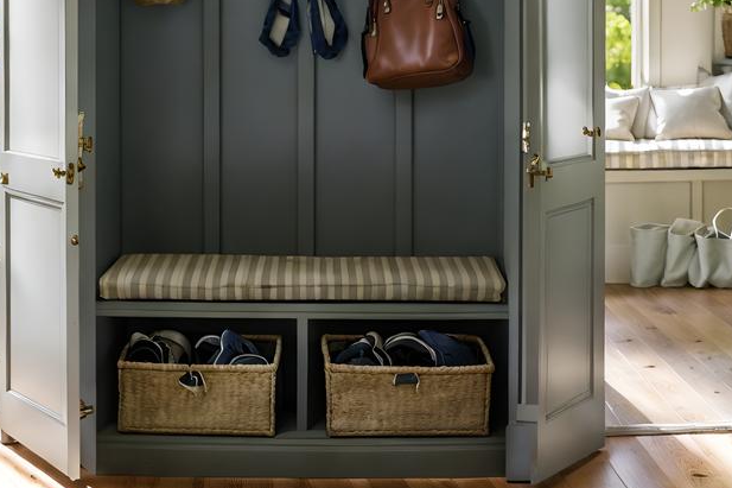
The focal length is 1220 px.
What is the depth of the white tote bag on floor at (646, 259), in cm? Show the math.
Edges: (649, 223), (648, 288)
Actual size ≈ 33.8 cm
Apparent size = sqrt((649 - 648)^2 + (288 - 223)^2) = 65 px
Distance from the camera = focal length * actual size / apparent size = 1220 * 33.8 / 65 = 634.4 cm
